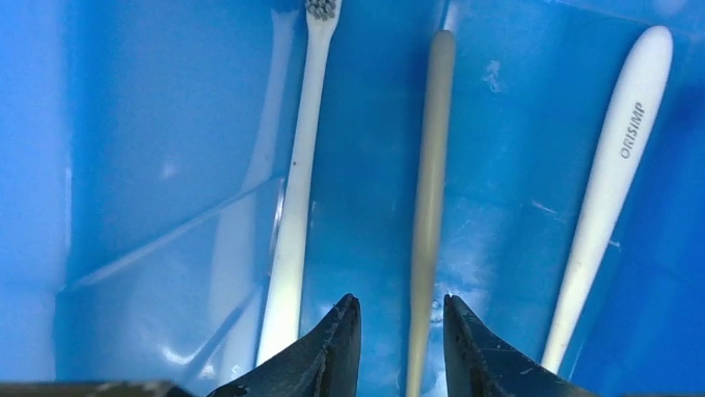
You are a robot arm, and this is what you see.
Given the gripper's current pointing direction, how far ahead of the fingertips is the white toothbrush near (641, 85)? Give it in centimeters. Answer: 5.4 cm.
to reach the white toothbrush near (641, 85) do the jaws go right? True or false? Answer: True.
